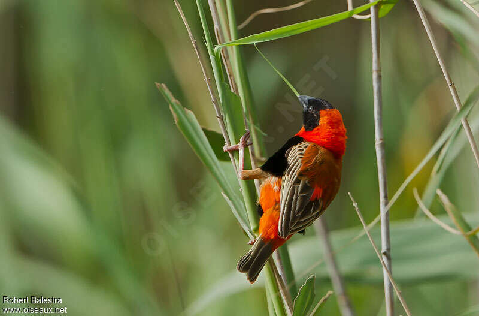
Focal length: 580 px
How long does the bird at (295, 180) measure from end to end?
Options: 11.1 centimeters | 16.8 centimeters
11.1 centimeters
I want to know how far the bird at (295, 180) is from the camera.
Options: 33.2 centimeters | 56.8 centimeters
33.2 centimeters
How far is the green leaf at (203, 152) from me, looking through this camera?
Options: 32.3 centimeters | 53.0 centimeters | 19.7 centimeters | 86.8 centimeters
32.3 centimeters
